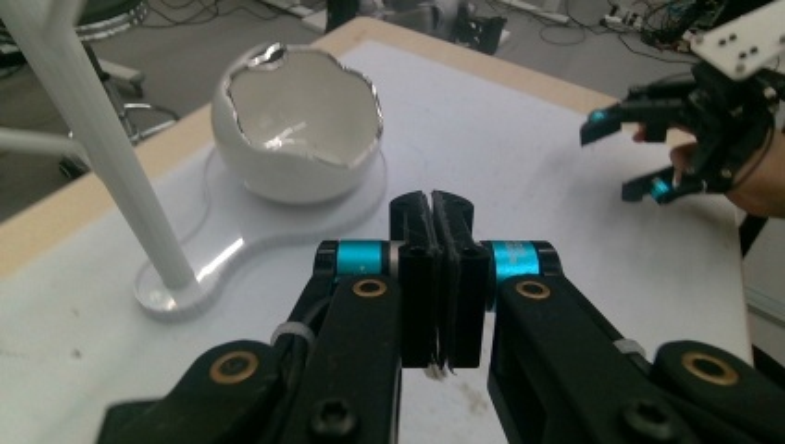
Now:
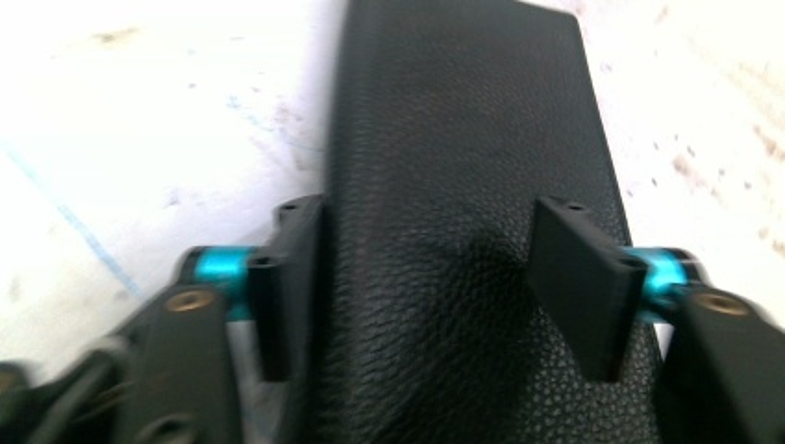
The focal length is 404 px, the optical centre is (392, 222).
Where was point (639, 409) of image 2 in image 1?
out of view
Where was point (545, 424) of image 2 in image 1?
out of view
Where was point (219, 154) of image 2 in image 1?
out of view
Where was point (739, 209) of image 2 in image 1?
out of view
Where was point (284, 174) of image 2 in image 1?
out of view
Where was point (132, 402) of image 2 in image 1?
on the gripper
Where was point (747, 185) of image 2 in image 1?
out of view
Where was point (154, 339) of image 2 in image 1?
on the gripper
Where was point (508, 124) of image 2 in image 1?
out of view
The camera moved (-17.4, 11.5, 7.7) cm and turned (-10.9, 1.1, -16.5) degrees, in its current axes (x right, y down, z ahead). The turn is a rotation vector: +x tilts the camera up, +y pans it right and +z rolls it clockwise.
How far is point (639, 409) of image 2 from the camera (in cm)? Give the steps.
Match in image 1: out of view, so can't triangulate
Depth ≈ 9.5 cm
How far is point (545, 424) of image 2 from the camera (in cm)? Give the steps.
Match in image 1: out of view, so can't triangulate
Depth ≈ 8.9 cm
